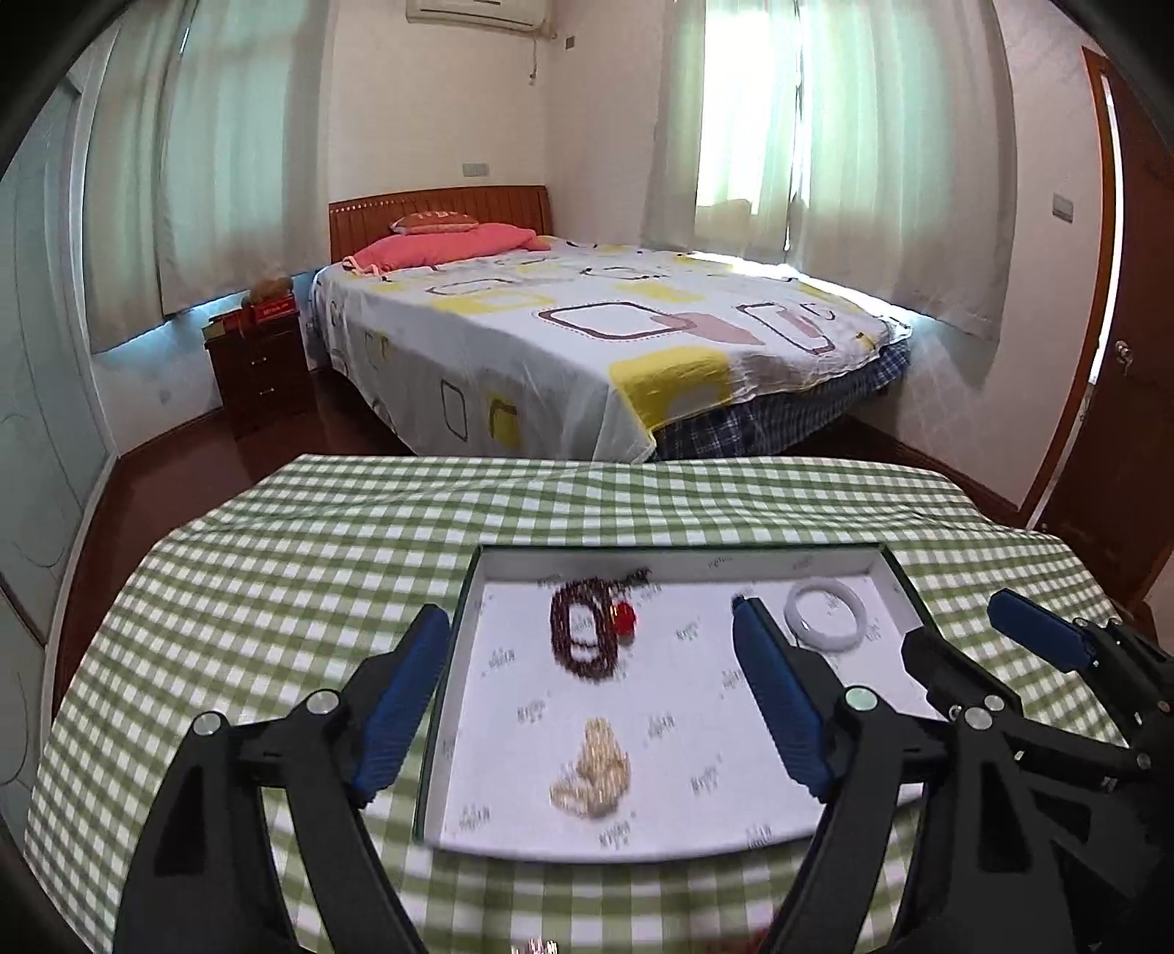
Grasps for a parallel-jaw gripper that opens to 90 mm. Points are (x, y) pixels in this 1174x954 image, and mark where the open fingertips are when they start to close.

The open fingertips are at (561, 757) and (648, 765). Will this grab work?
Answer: Yes

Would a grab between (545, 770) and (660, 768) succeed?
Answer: Yes

